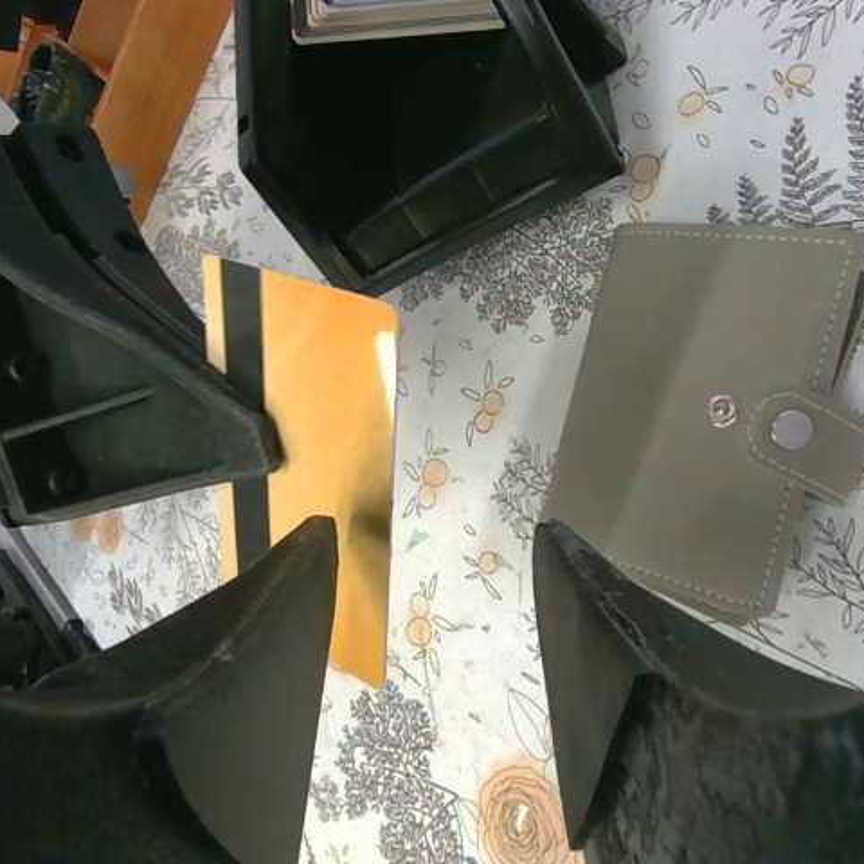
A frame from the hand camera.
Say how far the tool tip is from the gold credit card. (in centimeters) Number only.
4.7

